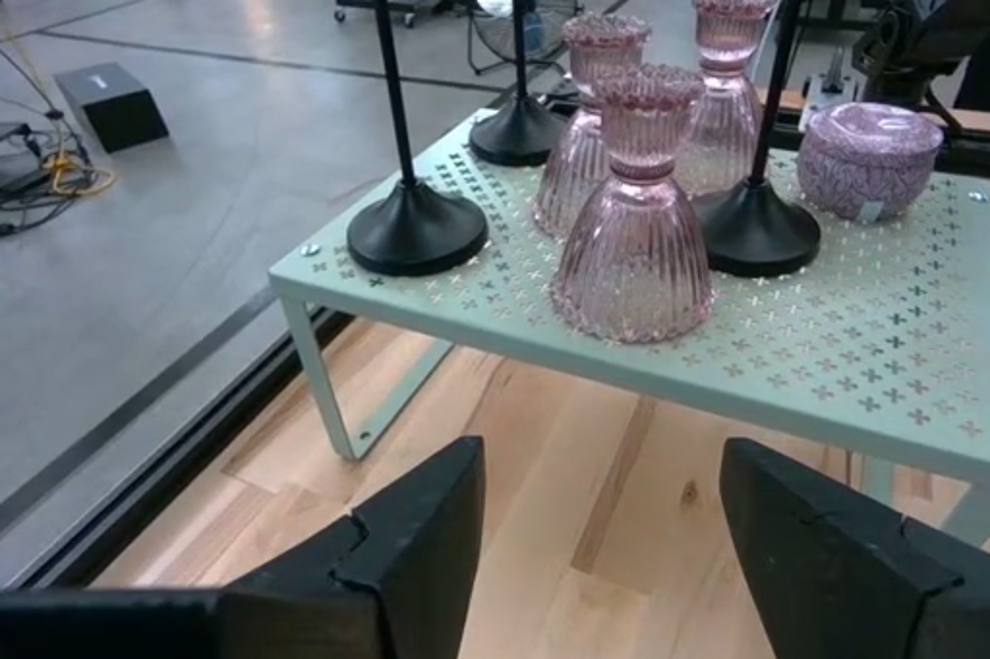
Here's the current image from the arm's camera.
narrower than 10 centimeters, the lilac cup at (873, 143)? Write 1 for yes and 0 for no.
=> 1
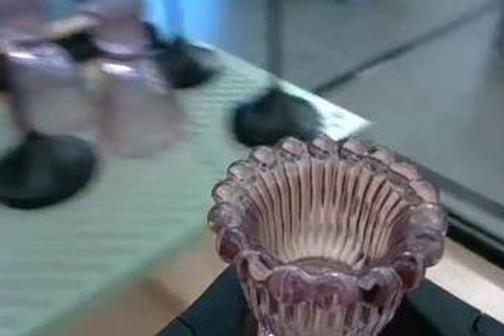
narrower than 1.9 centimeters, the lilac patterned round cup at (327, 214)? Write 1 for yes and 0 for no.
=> 0
